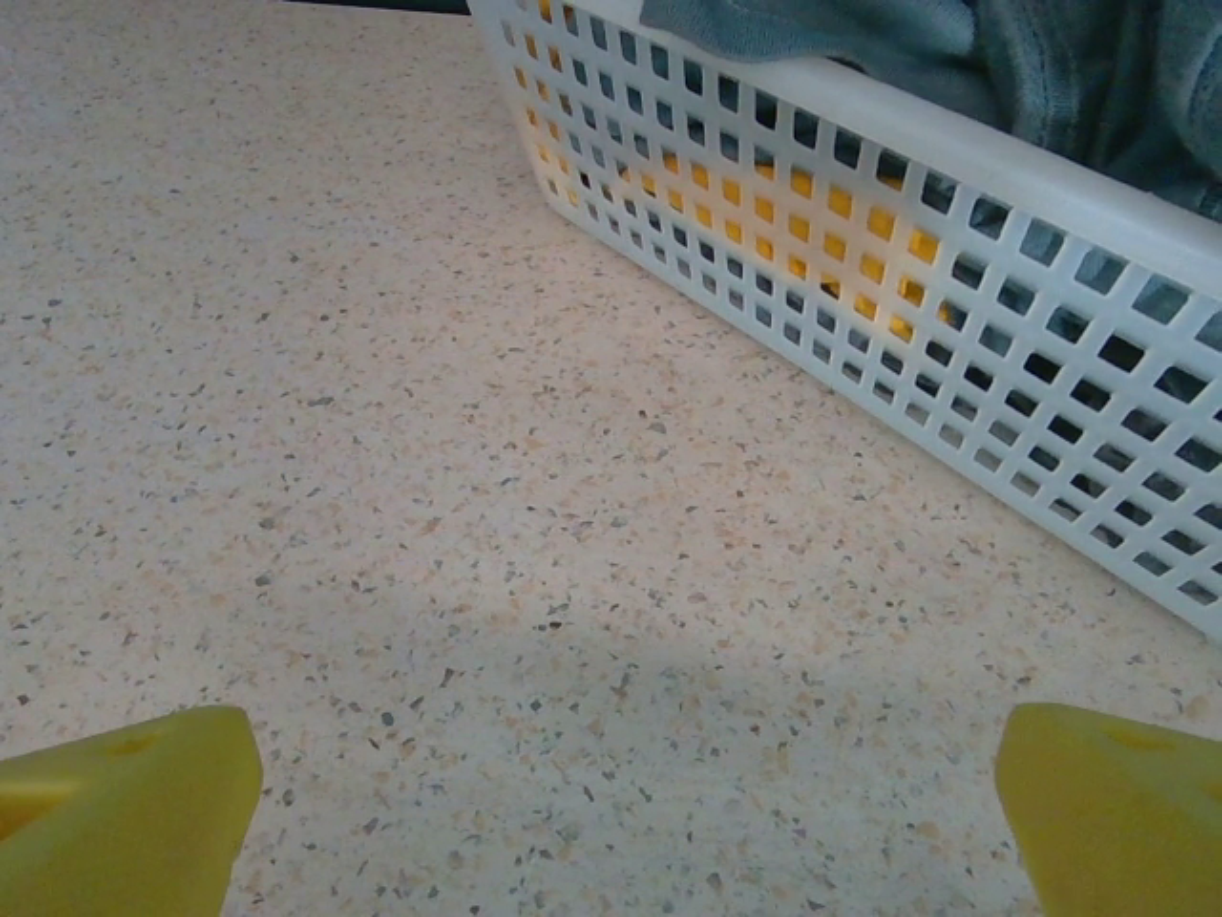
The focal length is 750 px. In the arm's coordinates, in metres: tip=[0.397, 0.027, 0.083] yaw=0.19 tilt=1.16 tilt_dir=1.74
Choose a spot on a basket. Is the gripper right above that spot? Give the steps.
Basket: pixel (1016, 306)
Going straight down, the gripper lands at: (608, 872)
Gap right in the picture ≈ 0.080 m
Gap up in the picture ≈ 0.086 m
Picture right, in the arm's axes = (cos(yaw), sin(yaw)) = (cos(0.19), sin(0.19)) = (0.982, 0.189)
Picture up, in the arm's axes = (-sin(yaw), cos(yaw)) = (-0.189, 0.982)
Move = gap right · picture right + gap up · picture up = 0.080 · (0.982, 0.189) + 0.086 · (-0.189, 0.982) = (0.062, 0.100) m
Target = tip + move = (0.397, 0.027) + (0.062, 0.100) = (0.459, 0.127) m
Length of the move = √(0.062² + 0.100²) = 0.118 m
Lined up (within 0.02 m)? 0.118 ≥ 0.02, so no
